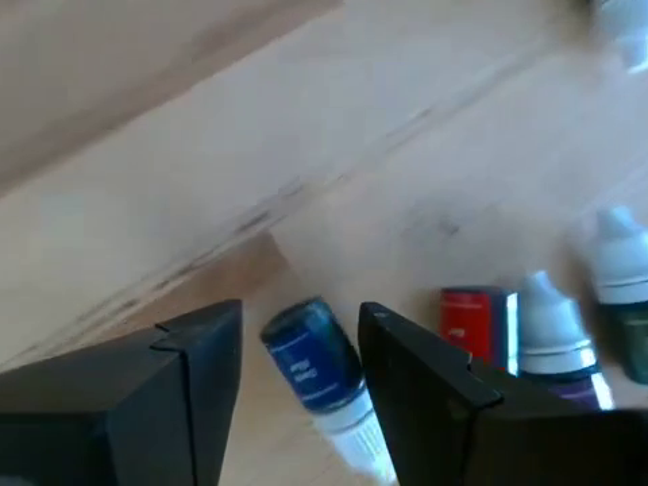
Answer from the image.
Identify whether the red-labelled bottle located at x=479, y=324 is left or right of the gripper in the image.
Right.
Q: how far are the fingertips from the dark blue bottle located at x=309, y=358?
About 11 millimetres.
